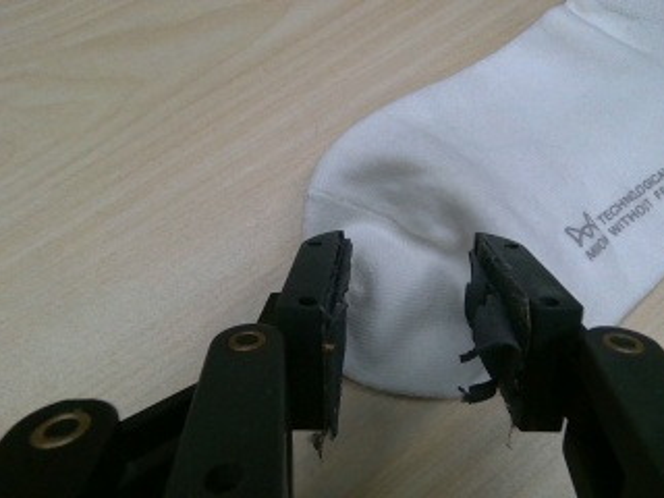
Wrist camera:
Q1. The point at 200,316 vs the point at 324,291, which is nearer the lens? Use a full sentence.
A1. Of the point at 324,291 and the point at 200,316, the one nearer the lens is the point at 324,291.

Q2. Which one is farther, camera-wise: the point at 310,216 or the point at 573,347? Use a full sentence.
A2. Of the point at 310,216 and the point at 573,347, the more remote from the camera is the point at 310,216.

Q3. From the camera, how far is the point at 123,353? A rough figure will do. Use a full sentence.
A3. The depth of the point at 123,353 is 4 inches.

Q4. Estimate how far from the lens the point at 104,38 is. A rough figure will do. Use a full sentence.
A4. In this image, the depth of the point at 104,38 is roughly 6 inches.

Q5. Please report the distance between the lens and the point at 550,264. A rough figure will do. Use a full sentence.
A5. The point at 550,264 appears at a camera distance of 4 inches.

Q6. Tell me how far it is between the point at 200,316 and the point at 573,347. A rough figure will do. Use a full sentence.
A6. The Euclidean distance from the point at 200,316 to the point at 573,347 measures 3 inches.

